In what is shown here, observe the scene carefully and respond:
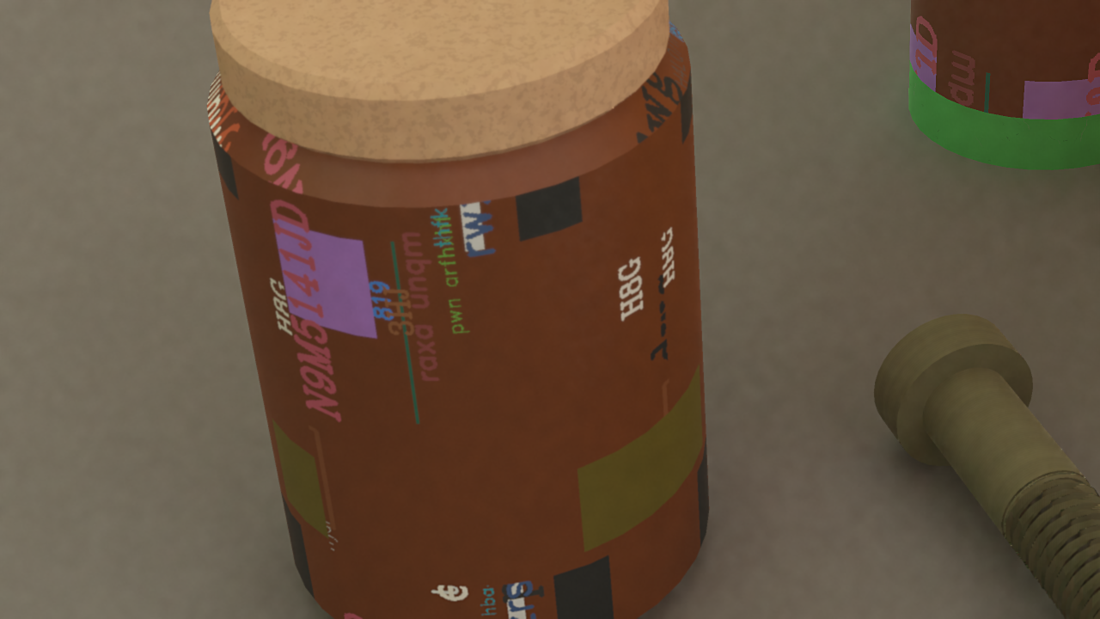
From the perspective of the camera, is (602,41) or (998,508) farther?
(998,508)

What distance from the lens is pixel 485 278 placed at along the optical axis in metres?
0.352

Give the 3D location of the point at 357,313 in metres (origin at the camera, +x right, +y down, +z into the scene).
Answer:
(-0.033, 0.001, 0.360)

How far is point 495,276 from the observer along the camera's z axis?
352 mm

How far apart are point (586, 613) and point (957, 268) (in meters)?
0.155

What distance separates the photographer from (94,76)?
0.620m

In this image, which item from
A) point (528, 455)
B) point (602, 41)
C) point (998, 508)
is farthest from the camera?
point (998, 508)

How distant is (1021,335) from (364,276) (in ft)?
0.625

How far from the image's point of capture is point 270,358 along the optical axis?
38.6cm

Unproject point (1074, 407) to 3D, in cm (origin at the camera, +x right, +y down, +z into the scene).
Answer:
(11.4, 2.1, 46.2)

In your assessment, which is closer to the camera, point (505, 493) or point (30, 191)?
point (505, 493)

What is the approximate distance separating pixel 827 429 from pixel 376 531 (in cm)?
11.8

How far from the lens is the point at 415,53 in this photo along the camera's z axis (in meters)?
0.344

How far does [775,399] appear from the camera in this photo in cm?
47.2

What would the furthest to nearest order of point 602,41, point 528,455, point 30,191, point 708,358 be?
point 30,191
point 708,358
point 528,455
point 602,41

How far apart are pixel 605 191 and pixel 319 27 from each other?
0.181 ft

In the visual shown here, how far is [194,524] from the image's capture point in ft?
1.483

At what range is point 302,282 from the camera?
0.363m

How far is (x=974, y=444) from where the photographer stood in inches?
16.55

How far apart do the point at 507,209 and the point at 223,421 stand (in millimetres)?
156

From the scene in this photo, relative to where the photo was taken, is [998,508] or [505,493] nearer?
[505,493]

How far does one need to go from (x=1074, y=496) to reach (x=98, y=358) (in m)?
0.232

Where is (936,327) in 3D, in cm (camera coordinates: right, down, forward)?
(8.0, 0.4, 43.8)
